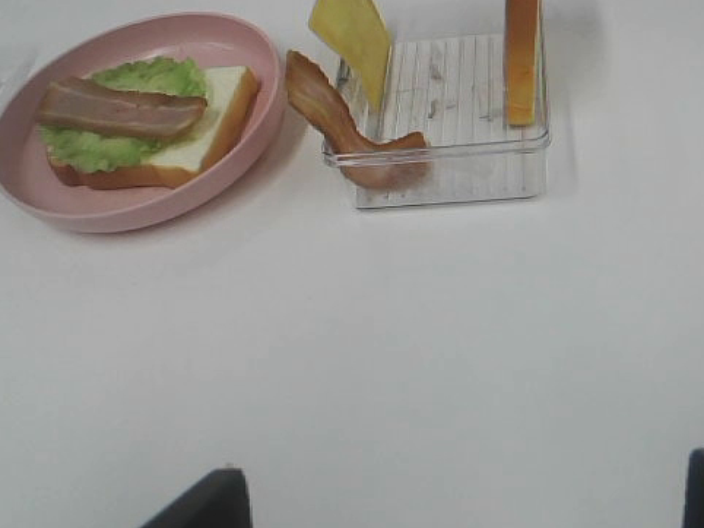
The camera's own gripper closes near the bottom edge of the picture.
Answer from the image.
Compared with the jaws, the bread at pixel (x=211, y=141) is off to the left.
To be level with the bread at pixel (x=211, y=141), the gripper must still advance 15.4 in.
